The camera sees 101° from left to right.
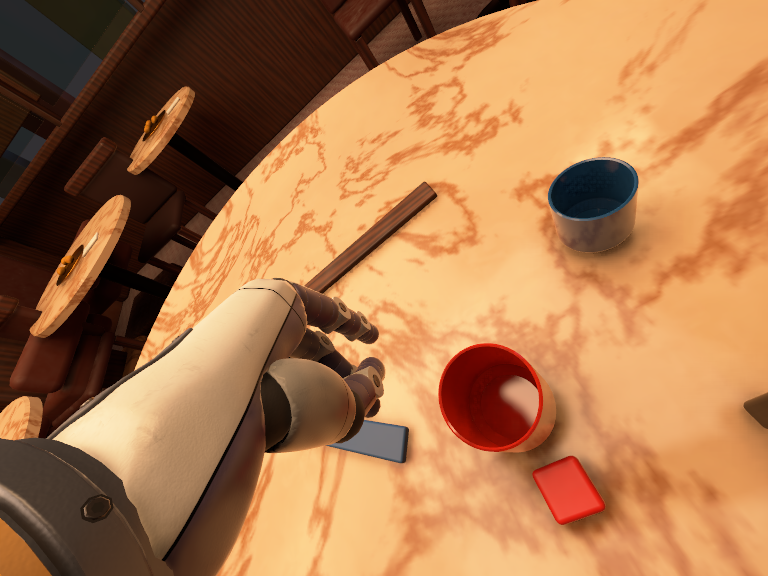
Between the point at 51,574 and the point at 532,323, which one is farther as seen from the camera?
the point at 532,323

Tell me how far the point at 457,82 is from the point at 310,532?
63.4 centimetres

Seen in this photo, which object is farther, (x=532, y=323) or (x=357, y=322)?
(x=532, y=323)

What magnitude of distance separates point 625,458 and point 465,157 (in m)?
0.36

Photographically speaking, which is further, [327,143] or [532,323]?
[327,143]

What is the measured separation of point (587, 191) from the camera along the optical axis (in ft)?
0.95

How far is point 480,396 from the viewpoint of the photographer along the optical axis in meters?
0.29

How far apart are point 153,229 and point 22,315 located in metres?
0.86

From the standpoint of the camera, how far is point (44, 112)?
6.970 feet

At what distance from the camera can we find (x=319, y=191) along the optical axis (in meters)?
0.60

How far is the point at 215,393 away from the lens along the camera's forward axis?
0.07 metres

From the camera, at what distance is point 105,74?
207.3cm

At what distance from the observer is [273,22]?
91.39 inches

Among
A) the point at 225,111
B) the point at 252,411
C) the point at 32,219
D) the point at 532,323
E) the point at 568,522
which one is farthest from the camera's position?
the point at 32,219

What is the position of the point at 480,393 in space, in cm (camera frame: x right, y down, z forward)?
(8.8, 9.6, 29.0)

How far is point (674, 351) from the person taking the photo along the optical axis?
232 millimetres

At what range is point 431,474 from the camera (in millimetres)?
291

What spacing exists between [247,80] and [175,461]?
10.421 feet

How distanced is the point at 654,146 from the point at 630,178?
3.75 inches

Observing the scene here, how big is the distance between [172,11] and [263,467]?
2.99 meters

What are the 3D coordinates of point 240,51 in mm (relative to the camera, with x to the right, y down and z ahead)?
(-1082, -1783, 2388)

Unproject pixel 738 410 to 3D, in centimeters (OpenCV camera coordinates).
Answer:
(22.8, 7.9, 20.4)

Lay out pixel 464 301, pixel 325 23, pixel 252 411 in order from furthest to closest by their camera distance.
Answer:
pixel 325 23 > pixel 464 301 > pixel 252 411
